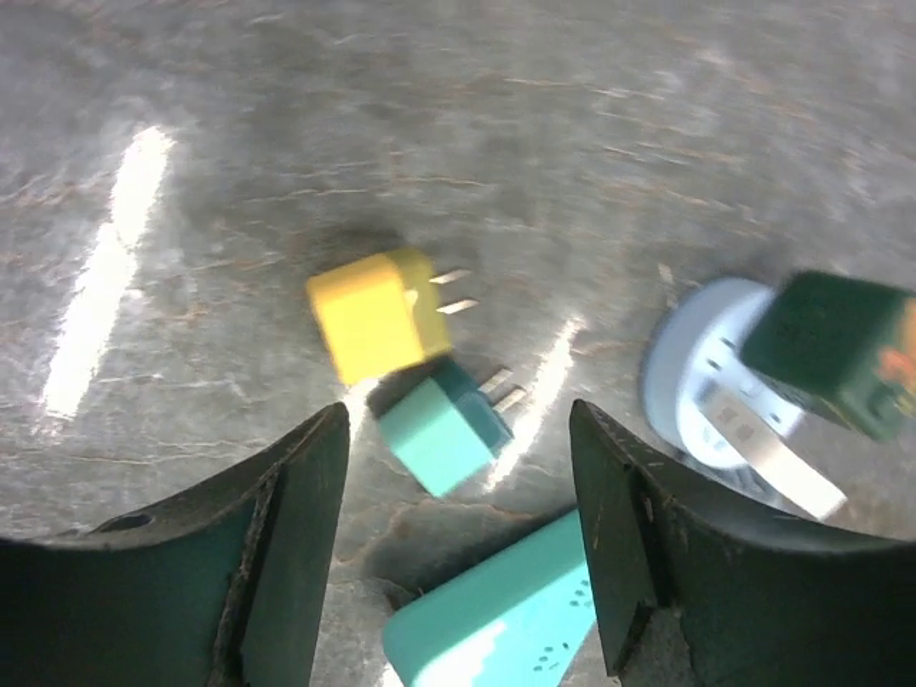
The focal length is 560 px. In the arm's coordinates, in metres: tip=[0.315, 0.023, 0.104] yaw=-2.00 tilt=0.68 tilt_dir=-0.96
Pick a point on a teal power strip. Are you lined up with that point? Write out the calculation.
Teal power strip: at (510, 623)
Going straight down, the gripper lands at: (391, 343)
Offset right in the picture: about 0.048 m
Offset up in the picture: about -0.140 m
Picture right, in the arm's axes = (cos(yaw), sin(yaw)) = (cos(-2.00), sin(-2.00)) = (-0.416, -0.909)
Picture up, in the arm's axes = (-sin(yaw), cos(yaw)) = (0.909, -0.416)
Move = offset right * picture right + offset up * picture up = 0.048 * (-0.416, -0.909) + (-0.140) * (0.909, -0.416) = (-0.147, 0.015) m
Target = tip + move = (0.315, 0.023) + (-0.147, 0.015) = (0.168, 0.038) m
Distance to move = sqrt((-0.147)^2 + 0.015^2) = 0.148 m
Lined up (within 0.02 m)? 0.148 >= 0.02, so no
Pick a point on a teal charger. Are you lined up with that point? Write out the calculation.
Teal charger: at (444, 430)
Going straight down, the gripper lands at: (391, 343)
Offset right in the picture: about 0.021 m
Offset up in the picture: about -0.040 m
Picture right, in the arm's axes = (cos(yaw), sin(yaw)) = (cos(-2.00), sin(-2.00)) = (-0.416, -0.909)
Picture up, in the arm's axes = (-sin(yaw), cos(yaw)) = (0.909, -0.416)
Move = offset right * picture right + offset up * picture up = 0.021 * (-0.416, -0.909) + (-0.040) * (0.909, -0.416) = (-0.045, -0.002) m
Target = tip + move = (0.315, 0.023) + (-0.045, -0.002) = (0.270, 0.021) m
Distance to move = sqrt((-0.045)^2 + (-0.002)^2) = 0.045 m
Lined up (within 0.02 m)? 0.045 >= 0.02, so no
